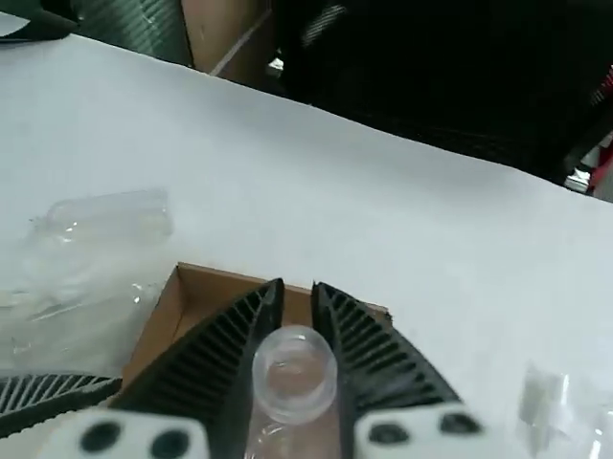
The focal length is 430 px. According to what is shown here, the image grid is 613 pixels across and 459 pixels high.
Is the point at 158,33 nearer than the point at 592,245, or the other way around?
the point at 592,245

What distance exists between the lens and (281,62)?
696 mm

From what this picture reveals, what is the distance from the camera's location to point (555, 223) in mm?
435

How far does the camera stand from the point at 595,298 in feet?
1.28

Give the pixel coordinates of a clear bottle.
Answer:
(294,374)

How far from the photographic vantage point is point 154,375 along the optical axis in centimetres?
8.9

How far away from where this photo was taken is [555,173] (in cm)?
57.1

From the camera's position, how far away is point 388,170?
45.5 cm

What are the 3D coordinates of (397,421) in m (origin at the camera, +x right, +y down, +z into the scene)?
(0.014, 0.033, 0.075)

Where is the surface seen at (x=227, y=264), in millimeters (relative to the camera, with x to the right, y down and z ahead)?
(-76, 30, 373)

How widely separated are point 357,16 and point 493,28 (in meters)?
0.15

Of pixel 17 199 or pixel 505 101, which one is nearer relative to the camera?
pixel 17 199

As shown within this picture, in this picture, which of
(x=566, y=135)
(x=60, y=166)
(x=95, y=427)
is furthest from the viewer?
(x=566, y=135)

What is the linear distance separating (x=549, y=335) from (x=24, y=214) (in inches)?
18.31

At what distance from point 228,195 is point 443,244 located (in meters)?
0.21

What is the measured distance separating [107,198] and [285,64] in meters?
0.35

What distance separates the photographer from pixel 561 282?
0.40m

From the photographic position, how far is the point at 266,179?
1.417 ft
